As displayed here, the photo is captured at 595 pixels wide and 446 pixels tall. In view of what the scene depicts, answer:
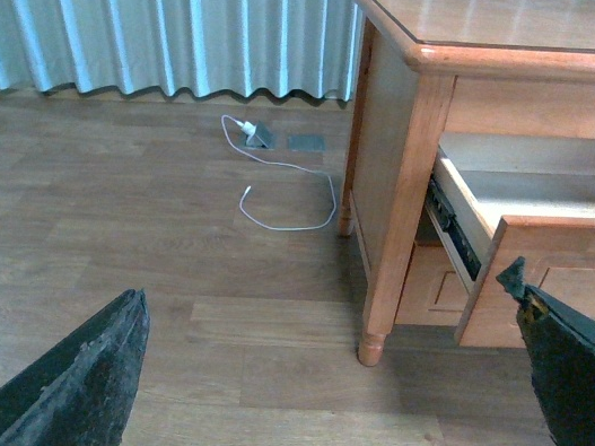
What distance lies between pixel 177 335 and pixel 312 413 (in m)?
0.268

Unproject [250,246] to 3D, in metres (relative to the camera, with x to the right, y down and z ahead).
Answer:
(-0.105, 0.052, 0.991)

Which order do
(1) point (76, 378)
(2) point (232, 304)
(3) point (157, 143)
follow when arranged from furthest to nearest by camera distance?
(3) point (157, 143) → (2) point (232, 304) → (1) point (76, 378)

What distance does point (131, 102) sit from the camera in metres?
1.703

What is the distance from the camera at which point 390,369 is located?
73.3cm

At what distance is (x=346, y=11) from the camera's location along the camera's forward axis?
1.556m

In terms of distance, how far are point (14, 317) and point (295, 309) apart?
0.506 metres

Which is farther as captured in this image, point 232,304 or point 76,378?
point 232,304

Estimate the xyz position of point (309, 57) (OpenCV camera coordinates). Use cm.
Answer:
(4.5, -60.6, 163.6)

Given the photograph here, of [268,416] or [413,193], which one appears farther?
[268,416]

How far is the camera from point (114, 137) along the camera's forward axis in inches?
56.43

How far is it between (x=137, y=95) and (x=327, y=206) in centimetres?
103.7

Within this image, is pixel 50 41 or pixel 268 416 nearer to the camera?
pixel 268 416

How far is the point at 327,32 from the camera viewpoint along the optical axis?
5.236ft

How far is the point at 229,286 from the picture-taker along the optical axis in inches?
34.81

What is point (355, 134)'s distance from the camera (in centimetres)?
87.7

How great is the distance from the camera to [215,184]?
1.210m

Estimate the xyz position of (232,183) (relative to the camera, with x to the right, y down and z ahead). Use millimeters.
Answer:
(-179, -108, 1221)

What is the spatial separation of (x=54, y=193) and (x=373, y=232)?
2.859ft

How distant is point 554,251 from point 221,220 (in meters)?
0.811

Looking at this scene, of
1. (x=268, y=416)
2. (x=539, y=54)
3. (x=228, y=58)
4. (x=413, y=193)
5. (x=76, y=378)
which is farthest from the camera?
(x=228, y=58)

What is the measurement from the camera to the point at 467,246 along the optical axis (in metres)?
0.433
